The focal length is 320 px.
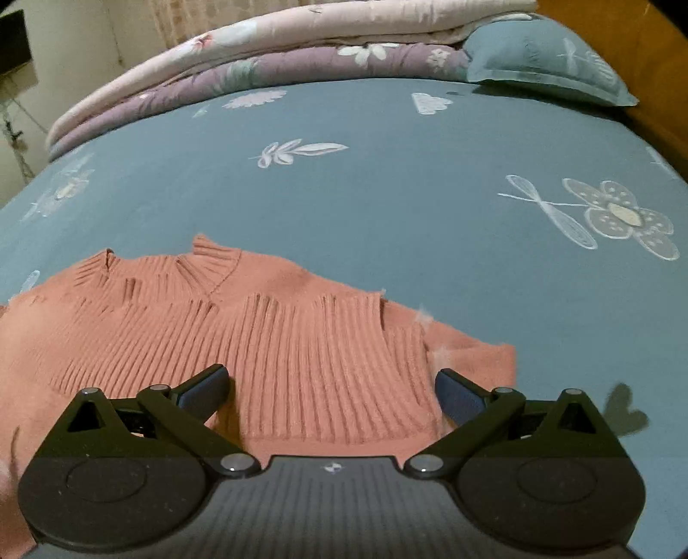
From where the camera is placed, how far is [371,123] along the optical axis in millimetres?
402

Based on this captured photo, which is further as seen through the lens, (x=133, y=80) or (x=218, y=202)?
(x=133, y=80)

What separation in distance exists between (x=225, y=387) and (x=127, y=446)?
0.077 meters

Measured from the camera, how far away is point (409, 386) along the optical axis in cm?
13.6

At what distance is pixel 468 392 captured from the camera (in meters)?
0.101

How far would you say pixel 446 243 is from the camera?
0.224 meters

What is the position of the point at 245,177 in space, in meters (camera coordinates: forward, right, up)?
(0.332, -0.096, 0.133)

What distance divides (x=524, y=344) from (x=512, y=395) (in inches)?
3.86

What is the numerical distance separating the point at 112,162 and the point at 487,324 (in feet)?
2.333

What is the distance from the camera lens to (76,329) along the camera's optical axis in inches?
7.22

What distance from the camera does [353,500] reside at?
0.048 meters

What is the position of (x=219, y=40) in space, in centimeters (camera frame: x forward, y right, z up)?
(61.0, -29.7, 68.2)

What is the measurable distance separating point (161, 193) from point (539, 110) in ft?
2.147

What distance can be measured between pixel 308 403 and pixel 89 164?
31.53 inches

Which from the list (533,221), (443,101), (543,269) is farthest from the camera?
(443,101)

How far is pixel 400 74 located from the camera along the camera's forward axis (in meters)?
0.611

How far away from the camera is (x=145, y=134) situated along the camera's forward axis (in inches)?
23.55

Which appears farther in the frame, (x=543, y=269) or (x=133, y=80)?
(x=133, y=80)

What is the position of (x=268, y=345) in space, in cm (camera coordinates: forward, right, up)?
(16.1, -3.2, -2.5)

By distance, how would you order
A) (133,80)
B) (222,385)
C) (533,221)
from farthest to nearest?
(133,80), (533,221), (222,385)

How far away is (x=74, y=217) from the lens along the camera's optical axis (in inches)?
14.44

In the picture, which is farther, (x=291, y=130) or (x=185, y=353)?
(x=291, y=130)
